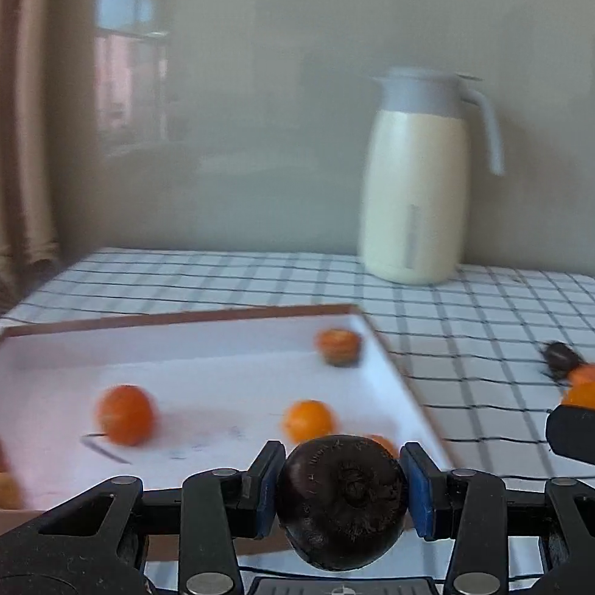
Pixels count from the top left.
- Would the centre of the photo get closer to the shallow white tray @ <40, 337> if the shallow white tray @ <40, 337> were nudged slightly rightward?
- yes
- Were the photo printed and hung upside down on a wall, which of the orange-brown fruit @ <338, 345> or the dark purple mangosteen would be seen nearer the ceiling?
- the dark purple mangosteen
